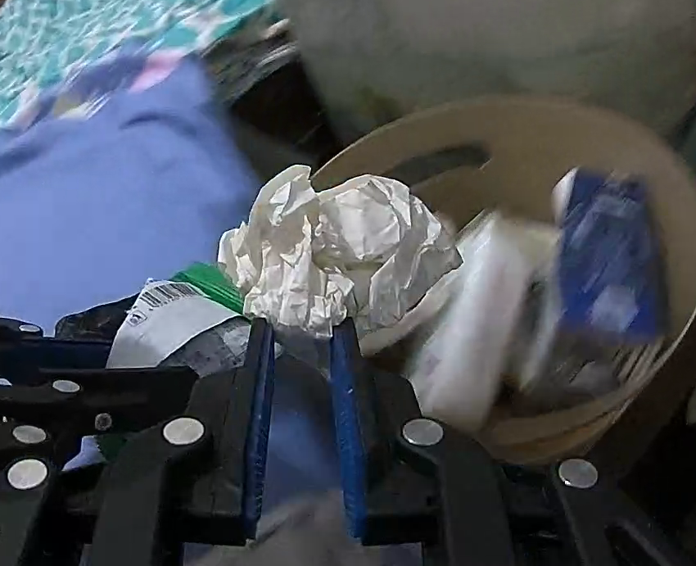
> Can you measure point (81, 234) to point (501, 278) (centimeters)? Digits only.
25.3
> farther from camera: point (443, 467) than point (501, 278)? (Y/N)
N
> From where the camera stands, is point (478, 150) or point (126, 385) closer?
point (126, 385)
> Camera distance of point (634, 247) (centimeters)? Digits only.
19.0
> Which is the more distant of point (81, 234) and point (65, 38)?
point (65, 38)
